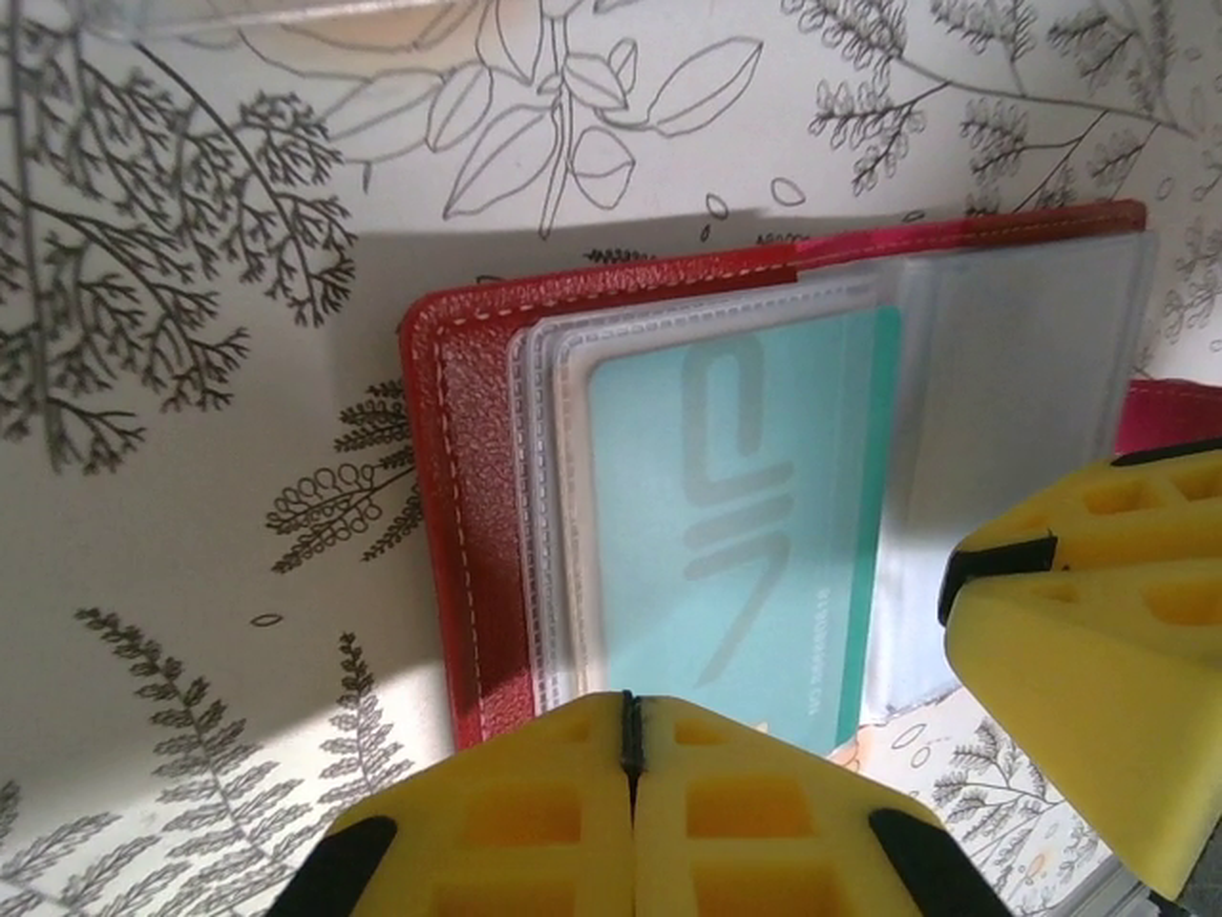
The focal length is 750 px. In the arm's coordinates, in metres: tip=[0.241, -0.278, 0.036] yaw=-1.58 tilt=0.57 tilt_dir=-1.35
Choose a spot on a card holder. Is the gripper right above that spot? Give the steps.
Card holder: at (480, 554)
Spot straight below the gripper: (580, 678)
Gap right in the image ≈ -0.012 m
Gap up in the image ≈ 0.021 m
Image right, in the arm's axes = (cos(yaw), sin(yaw)) = (cos(-1.58), sin(-1.58)) = (-0.009, -1.000)
Image up, in the arm's axes = (-sin(yaw), cos(yaw)) = (1.000, -0.009)
Move = gap right × image right + gap up × image up = -0.012 × (-0.009, -1.000) + 0.021 × (1.000, -0.009) = (0.021, 0.012) m
Goal = tip + move = (0.241, -0.278) + (0.021, 0.012) = (0.262, -0.266) m
Length of the move = √(0.021² + 0.012²) = 0.024 m
Lined up (within 0.02 m)? 0.024 ≥ 0.02, so no
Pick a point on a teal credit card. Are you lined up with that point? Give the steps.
Teal credit card: at (745, 518)
Spot straight below the gripper: (580, 678)
Gap right in the image ≈ 0.028 m
Gap up in the image ≈ 0.018 m
Image right, in the arm's axes = (cos(yaw), sin(yaw)) = (cos(-1.58), sin(-1.58)) = (-0.009, -1.000)
Image up, in the arm's axes = (-sin(yaw), cos(yaw)) = (1.000, -0.009)
Move = gap right × image right + gap up × image up = 0.028 × (-0.009, -1.000) + 0.018 × (1.000, -0.009) = (0.018, -0.028) m
Goal = tip + move = (0.241, -0.278) + (0.018, -0.028) = (0.259, -0.306) m
Length of the move = √(0.018² + (-0.028)²) = 0.033 m
Lined up (within 0.02 m)? 0.033 ≥ 0.02, so no
